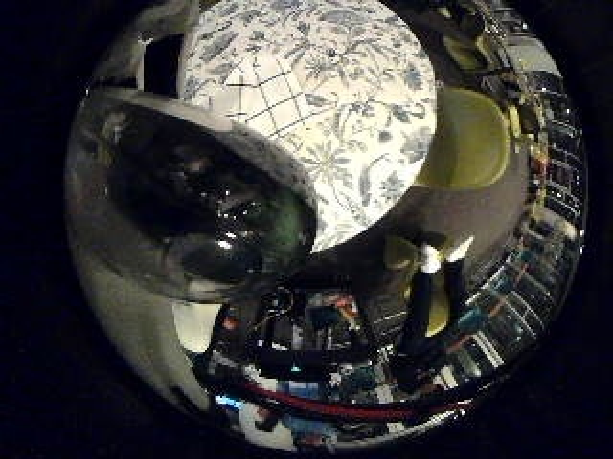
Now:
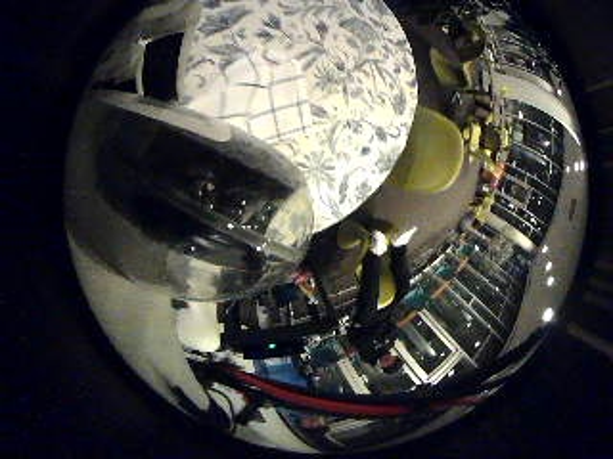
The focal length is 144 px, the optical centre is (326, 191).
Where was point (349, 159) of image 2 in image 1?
[365, 148]
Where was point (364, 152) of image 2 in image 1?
[383, 137]
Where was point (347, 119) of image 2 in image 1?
[352, 102]
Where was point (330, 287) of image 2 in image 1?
[376, 313]
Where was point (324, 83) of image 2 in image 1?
[317, 72]
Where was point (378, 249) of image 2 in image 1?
[429, 267]
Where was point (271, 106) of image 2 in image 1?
[264, 103]
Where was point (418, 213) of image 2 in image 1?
[472, 220]
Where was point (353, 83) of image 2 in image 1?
[349, 65]
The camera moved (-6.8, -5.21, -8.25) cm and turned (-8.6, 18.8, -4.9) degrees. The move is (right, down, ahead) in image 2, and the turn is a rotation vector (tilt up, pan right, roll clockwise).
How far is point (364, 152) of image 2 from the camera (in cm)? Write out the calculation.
Same point in image 1: (383, 137)
Lens distortion: small
With the camera's turn undone = (383, 137) rotated by (8.6, -18.8, 4.9) degrees = (340, 119)
Shift in y = 119 - 152 = -33 px
Pixels from centre = 119 - 191 = -72 px
Depth = (focal length × move down - pixels from centre × move ahead) / shift = (144 × (-5.21) - (-72) × (-8.25)) / (-33) = (-750.24 - 594) / (-33) = -1344.24 / (-33) = 40.7 cm
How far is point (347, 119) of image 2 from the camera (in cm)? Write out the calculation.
Same point in image 1: (352, 102)
Lens distortion: too large to triangulate
Estimated depth ≈ 34.1 cm
